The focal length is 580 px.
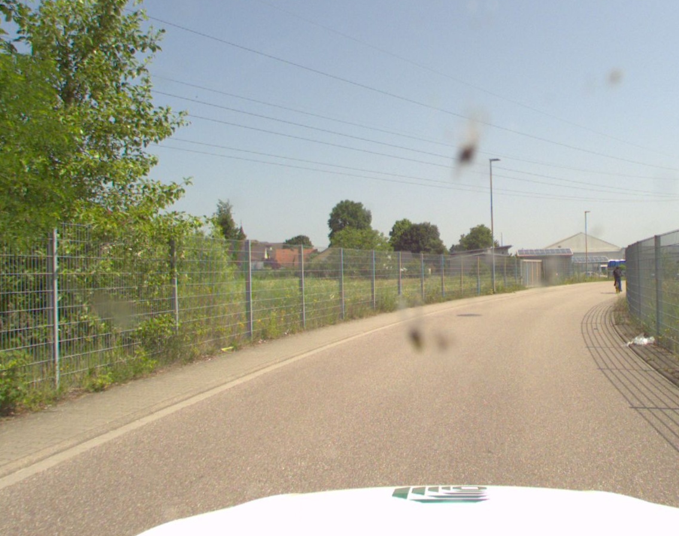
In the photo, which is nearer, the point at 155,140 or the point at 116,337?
the point at 116,337

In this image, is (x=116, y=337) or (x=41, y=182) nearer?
(x=41, y=182)

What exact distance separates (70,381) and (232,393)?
188cm

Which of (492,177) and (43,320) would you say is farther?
(492,177)

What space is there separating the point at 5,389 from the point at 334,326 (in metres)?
9.09

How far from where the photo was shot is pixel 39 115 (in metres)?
6.33

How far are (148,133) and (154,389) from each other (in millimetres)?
4270

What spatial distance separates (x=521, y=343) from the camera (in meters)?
11.3

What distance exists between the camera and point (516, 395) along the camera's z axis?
6.68m

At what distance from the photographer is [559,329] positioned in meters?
13.6

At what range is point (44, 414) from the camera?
6538 millimetres

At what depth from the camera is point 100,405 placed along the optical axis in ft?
22.8

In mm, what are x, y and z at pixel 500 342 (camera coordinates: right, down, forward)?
(3315, 1494, 11354)

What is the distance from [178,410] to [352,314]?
10780mm

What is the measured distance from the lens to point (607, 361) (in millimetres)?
8812

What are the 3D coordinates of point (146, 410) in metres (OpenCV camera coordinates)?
(-1.97, 1.50, 6.61)

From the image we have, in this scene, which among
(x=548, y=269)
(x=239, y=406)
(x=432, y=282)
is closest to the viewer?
(x=239, y=406)

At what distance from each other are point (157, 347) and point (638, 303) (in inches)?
405

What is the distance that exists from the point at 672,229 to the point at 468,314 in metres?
9.47

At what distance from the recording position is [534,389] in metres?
6.88

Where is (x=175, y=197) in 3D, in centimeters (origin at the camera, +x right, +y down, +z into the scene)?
(-263, -116, 1025)

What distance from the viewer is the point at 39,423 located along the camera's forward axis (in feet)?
20.3

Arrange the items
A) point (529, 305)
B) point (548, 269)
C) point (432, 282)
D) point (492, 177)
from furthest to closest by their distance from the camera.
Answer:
point (548, 269) → point (492, 177) → point (432, 282) → point (529, 305)
